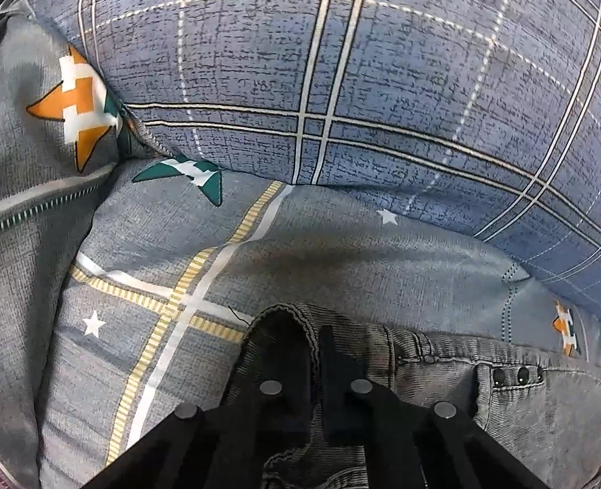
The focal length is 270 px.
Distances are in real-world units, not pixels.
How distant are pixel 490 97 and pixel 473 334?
0.168 meters

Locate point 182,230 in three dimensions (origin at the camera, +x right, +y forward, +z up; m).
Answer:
(-0.074, 0.160, 0.009)

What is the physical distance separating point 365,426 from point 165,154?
0.219m

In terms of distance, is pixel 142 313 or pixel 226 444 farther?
pixel 142 313

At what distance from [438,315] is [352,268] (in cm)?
7.1

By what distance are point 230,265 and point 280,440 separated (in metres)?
0.107

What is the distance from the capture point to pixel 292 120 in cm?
16.1

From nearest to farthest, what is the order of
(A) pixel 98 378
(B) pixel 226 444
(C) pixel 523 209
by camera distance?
(B) pixel 226 444 → (A) pixel 98 378 → (C) pixel 523 209

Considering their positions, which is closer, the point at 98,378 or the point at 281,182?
the point at 98,378

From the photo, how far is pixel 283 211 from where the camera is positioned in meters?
0.174

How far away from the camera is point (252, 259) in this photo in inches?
6.16

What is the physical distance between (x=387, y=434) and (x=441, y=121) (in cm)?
16.8

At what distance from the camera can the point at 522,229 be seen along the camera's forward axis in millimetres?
190

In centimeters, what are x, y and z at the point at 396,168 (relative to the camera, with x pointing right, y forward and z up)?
(6.6, 17.6, 5.3)

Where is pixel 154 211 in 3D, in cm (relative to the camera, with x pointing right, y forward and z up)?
(-9.8, 16.3, 2.4)

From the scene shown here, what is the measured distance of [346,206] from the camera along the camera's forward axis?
0.182m

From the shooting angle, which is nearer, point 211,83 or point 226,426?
point 226,426

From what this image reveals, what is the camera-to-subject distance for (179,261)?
5.91 inches

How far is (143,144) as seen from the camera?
0.175m

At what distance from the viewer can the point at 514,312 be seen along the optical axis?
0.618 ft

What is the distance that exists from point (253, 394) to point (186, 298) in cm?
8.9

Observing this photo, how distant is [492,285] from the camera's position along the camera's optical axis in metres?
0.192

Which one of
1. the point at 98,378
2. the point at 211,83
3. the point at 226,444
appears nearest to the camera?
the point at 226,444
